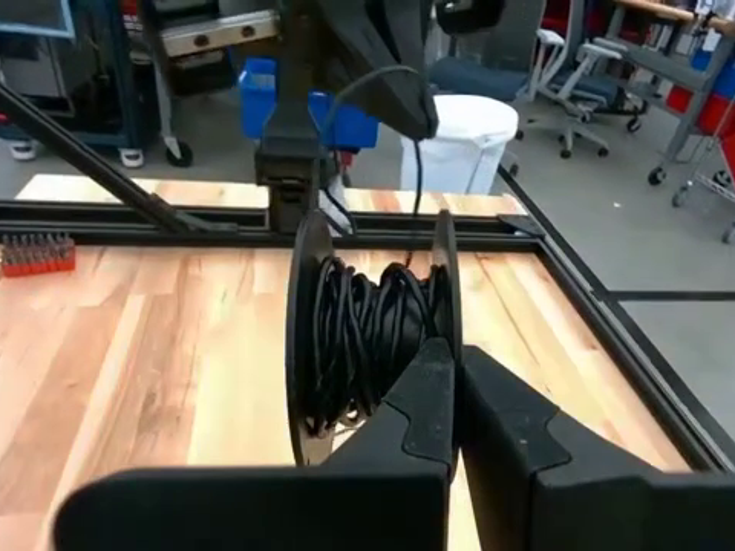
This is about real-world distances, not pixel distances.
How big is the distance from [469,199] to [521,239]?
15.6cm

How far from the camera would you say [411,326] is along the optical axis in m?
0.126

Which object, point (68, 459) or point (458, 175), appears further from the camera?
point (458, 175)

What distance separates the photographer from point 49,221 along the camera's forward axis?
0.647 meters

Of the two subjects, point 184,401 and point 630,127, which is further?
point 630,127

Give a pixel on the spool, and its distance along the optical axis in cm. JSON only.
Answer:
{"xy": [368, 345], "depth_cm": 12.3}

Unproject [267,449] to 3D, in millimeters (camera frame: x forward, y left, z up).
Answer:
(421, 83, -146)

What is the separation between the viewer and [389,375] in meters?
0.122

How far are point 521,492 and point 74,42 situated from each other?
2.481 metres

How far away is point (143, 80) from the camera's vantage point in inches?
94.10

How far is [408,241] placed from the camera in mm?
691

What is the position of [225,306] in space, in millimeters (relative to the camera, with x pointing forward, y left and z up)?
(561, 155, -35)

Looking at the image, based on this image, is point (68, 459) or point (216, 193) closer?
point (68, 459)

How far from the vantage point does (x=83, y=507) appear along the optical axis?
36 millimetres

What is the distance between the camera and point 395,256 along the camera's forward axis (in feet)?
2.236

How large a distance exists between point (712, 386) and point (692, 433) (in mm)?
1509

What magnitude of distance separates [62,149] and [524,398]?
0.616 m

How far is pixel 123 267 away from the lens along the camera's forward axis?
599mm
